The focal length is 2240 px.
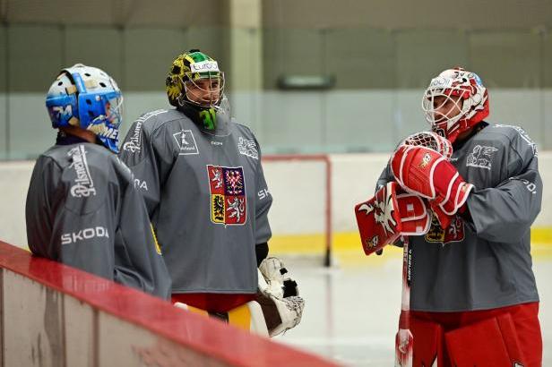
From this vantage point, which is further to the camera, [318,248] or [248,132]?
[318,248]

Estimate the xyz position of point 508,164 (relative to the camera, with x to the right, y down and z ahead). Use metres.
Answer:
(0.71, -0.06, 6.89)

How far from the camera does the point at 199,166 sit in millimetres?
7027

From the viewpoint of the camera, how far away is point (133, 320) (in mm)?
3643

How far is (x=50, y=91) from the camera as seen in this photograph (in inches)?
208

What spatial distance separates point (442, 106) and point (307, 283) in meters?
8.24

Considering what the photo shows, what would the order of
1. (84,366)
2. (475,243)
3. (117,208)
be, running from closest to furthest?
(84,366), (117,208), (475,243)

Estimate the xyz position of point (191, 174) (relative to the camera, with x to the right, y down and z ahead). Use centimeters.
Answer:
(-26, -3, 700)

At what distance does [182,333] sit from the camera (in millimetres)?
3439

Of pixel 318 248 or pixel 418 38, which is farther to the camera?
pixel 418 38

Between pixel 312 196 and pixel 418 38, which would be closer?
pixel 312 196

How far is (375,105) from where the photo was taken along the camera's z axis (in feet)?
71.5

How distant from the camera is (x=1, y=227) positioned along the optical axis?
50.0ft

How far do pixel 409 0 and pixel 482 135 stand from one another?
52.2 ft

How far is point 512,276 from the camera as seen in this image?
22.7 ft

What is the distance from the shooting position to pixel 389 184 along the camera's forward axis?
6.84 meters

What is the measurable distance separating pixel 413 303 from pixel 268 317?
48cm

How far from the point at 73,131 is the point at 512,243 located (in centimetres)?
214

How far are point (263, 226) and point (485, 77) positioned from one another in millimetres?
14619

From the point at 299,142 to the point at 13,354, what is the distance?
16.5 metres

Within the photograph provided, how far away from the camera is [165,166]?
7031 mm

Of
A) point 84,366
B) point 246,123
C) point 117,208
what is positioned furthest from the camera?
point 246,123

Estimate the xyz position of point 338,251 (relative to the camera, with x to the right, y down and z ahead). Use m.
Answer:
(0.50, 0.55, 17.84)
